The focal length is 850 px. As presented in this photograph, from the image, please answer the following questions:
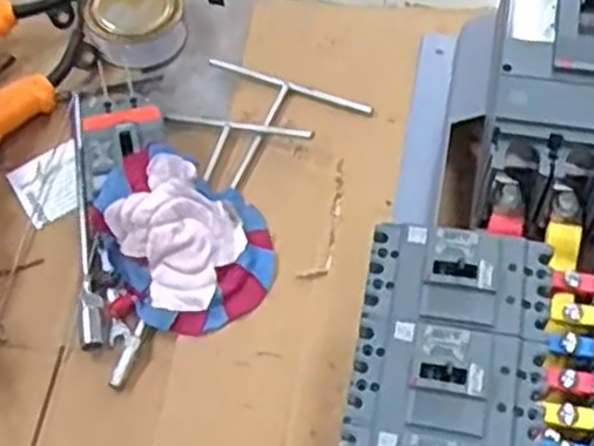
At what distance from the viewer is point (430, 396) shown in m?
0.543

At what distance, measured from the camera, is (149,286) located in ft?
2.492

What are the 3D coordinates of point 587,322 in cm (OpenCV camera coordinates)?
(20.5, 7.0, 59.6)

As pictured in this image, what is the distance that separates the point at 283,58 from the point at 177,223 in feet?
0.806

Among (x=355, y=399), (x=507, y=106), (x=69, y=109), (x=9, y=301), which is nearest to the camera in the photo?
(x=355, y=399)

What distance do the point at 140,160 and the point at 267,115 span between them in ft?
0.480

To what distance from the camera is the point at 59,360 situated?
2.423 feet

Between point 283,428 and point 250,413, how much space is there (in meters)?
0.031

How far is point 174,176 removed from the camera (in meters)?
0.755

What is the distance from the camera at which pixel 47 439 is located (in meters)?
0.711

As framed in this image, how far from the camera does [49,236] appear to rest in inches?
32.52

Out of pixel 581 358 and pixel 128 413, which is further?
pixel 128 413

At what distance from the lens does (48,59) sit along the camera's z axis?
0.917 meters

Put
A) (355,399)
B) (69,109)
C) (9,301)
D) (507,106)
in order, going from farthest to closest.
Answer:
(69,109)
(9,301)
(507,106)
(355,399)

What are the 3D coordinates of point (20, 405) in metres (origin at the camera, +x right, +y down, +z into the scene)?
(-0.235, 0.155, 0.715)

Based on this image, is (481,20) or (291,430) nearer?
(291,430)

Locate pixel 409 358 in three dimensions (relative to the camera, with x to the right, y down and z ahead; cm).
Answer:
(7.4, 9.0, 56.0)

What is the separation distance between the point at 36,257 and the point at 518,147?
1.515 ft

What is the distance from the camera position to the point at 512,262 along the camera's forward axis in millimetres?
591

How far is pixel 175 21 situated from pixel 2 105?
200 mm

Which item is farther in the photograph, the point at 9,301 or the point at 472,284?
the point at 9,301

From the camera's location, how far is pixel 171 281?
2.495ft

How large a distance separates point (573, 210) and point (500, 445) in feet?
0.797
